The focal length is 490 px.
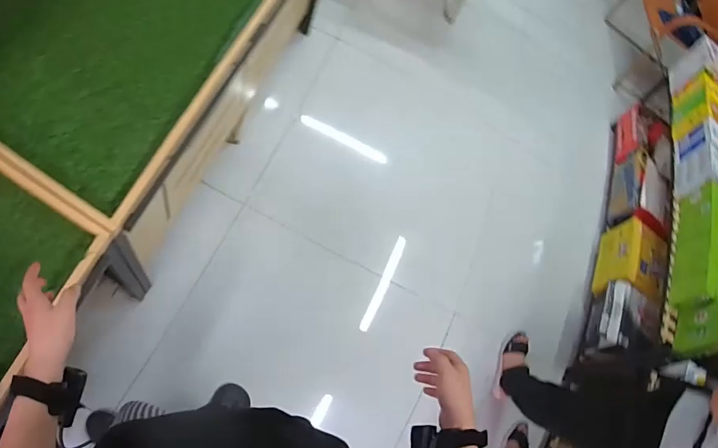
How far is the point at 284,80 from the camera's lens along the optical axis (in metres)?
1.836

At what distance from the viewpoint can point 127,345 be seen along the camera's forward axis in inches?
49.95

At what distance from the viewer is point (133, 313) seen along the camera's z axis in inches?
51.00

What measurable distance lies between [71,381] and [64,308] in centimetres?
8.3

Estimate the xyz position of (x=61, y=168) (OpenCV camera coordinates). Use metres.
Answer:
(-0.540, -0.093, 0.773)

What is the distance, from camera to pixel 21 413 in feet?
1.173

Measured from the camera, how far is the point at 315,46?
1843mm

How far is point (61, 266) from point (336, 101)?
1.457 metres

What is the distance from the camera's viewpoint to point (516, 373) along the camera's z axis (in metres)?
1.564

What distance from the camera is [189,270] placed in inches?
53.64

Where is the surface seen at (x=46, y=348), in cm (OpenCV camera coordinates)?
(-30.0, 14.0, 41.1)

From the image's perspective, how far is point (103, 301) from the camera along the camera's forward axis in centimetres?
128.0

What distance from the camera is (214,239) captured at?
4.689 ft

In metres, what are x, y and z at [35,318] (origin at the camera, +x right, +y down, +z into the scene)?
(-0.329, 0.115, 0.431)
